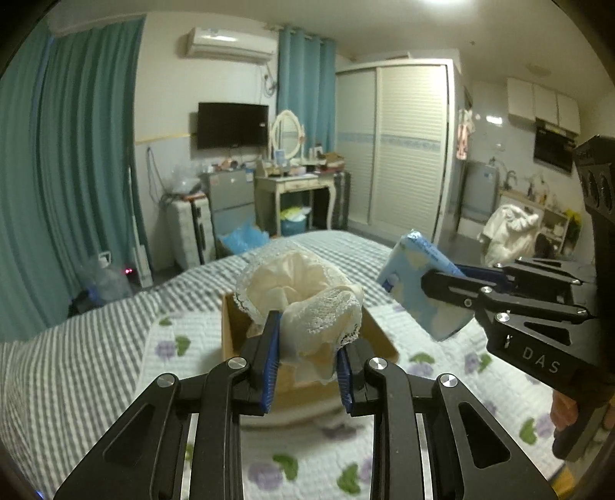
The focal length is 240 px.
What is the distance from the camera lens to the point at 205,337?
14.98 inches

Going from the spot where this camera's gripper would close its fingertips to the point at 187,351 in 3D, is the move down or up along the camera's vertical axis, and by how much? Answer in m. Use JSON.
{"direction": "down", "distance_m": 0.124}

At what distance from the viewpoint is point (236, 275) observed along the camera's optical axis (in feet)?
1.853

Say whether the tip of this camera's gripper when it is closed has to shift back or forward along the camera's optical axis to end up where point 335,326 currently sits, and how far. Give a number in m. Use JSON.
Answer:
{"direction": "back", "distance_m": 0.039}

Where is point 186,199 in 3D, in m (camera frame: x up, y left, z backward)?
(0.422, 0.844, -1.514)

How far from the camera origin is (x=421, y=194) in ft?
6.871

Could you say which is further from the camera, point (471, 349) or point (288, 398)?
point (471, 349)

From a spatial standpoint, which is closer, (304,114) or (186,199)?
(186,199)

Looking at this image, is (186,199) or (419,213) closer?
(186,199)

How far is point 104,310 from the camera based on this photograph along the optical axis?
39.2 centimetres

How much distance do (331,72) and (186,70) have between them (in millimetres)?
1691

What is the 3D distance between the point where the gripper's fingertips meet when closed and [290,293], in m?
0.026

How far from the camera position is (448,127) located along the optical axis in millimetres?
1657

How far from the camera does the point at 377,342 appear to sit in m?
0.323

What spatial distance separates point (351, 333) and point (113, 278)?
160.2cm

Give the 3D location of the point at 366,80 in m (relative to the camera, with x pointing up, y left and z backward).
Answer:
(1.992, -0.685, -2.045)

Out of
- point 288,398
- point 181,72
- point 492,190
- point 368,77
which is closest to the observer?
point 288,398

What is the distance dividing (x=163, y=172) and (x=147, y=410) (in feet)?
6.772

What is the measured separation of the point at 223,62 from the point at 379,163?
1.918 metres

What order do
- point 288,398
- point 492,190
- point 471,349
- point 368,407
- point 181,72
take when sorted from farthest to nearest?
point 492,190, point 181,72, point 471,349, point 288,398, point 368,407

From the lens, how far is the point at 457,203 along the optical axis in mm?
2382

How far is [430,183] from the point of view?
1.986 metres

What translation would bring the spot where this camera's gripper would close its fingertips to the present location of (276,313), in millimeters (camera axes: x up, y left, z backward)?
(10, 12, 27)

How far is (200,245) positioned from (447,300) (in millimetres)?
1800

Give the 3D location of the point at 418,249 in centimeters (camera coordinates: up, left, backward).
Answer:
(0.6, -7.3, -14.0)

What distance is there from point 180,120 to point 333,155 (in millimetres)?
1578

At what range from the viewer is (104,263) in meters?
1.108
